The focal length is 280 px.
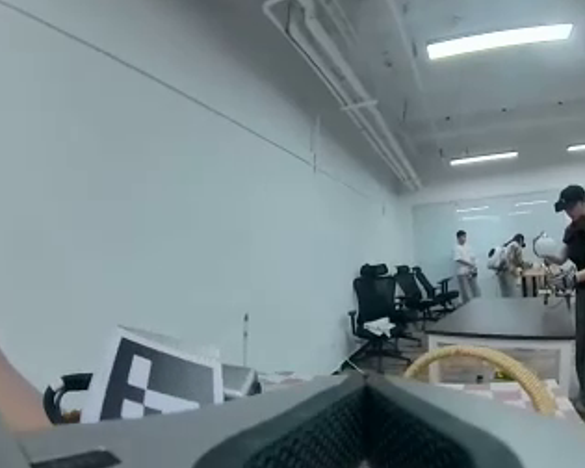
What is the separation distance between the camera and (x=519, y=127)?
369.9cm

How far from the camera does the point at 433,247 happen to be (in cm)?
507.0

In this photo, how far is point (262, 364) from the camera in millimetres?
1836

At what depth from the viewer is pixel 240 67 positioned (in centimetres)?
184.6

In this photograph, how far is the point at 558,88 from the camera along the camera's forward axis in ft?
8.648

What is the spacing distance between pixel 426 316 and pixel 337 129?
320.5cm

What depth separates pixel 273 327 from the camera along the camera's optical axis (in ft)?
6.471

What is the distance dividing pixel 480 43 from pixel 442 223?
4.043 meters

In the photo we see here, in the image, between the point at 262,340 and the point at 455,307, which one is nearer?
the point at 262,340

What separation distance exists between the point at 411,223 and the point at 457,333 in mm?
4481

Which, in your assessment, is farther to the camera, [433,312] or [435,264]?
[435,264]

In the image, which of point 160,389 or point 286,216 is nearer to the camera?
point 160,389

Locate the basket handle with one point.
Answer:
(483, 361)

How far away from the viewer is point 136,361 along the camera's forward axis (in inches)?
4.88

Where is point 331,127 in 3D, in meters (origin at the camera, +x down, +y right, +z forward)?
(-1.195, 0.401, 2.988)

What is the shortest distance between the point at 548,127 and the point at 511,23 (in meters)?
2.957

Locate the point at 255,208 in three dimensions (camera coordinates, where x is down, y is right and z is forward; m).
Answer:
(-0.168, -0.253, 1.931)

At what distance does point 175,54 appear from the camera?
1421 millimetres
